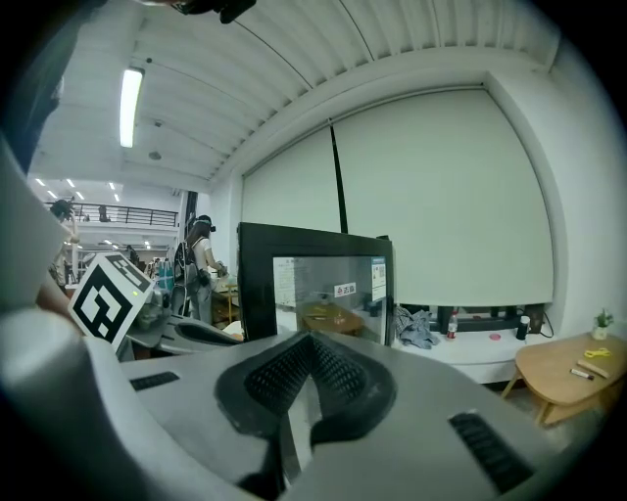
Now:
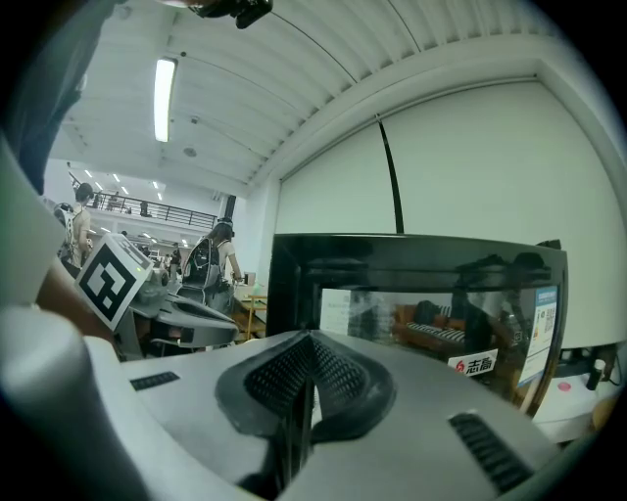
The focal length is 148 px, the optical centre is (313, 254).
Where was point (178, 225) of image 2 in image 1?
[139, 226]
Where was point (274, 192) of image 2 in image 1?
[238, 187]
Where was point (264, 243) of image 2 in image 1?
[231, 235]
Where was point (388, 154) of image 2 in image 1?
[335, 155]
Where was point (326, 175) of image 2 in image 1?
[285, 173]
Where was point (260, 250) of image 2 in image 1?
[229, 244]
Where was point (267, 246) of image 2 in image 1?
[234, 237]
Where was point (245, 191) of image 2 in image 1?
[208, 187]
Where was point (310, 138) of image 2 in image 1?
[269, 138]
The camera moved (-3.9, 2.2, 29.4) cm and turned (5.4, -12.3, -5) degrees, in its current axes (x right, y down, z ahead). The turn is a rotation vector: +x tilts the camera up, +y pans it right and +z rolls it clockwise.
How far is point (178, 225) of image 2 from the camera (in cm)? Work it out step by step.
Match in image 1: (139, 226)
Lens distortion: too large to triangulate
Estimated depth: about 527.0 cm
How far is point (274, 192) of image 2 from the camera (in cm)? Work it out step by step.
Match in image 1: (238, 187)
Lens distortion: too large to triangulate
Estimated depth: about 223.0 cm
